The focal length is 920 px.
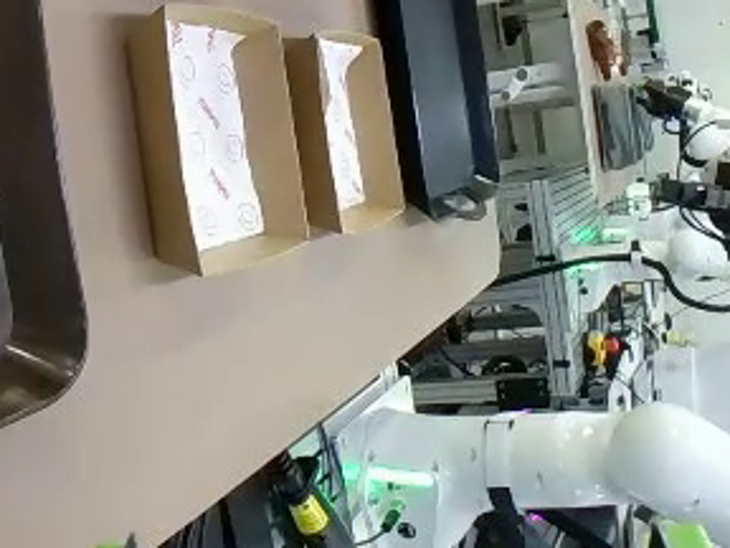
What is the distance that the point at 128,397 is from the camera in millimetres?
446

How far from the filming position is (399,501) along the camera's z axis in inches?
40.68

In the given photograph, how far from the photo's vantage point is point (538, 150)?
2.874m

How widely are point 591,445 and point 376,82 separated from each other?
0.488 m

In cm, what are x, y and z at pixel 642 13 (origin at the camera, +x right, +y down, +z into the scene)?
(126.6, -118.6, 394.8)

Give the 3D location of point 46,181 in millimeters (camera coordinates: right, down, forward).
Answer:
(-135, -39, 371)

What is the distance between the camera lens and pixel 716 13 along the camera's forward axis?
426.2 centimetres

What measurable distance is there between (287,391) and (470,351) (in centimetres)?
216.5

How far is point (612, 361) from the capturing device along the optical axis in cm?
281.1

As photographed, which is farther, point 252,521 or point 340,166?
point 252,521

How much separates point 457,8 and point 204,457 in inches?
27.84

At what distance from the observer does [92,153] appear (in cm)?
43.7

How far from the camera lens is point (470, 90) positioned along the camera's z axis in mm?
1049

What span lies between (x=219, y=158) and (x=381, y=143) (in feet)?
0.893

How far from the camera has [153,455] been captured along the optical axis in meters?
0.461

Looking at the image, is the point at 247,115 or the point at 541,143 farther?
the point at 541,143

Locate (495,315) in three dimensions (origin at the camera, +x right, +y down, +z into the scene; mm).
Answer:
(385, 124, 2687)

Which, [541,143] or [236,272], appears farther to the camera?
[541,143]

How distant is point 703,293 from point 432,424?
7.212ft

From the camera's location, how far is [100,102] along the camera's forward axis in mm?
443

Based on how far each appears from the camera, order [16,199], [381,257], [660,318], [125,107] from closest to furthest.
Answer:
[16,199]
[125,107]
[381,257]
[660,318]

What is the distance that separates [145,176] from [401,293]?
0.374 m

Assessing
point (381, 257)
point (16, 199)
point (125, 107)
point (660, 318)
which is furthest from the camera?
point (660, 318)
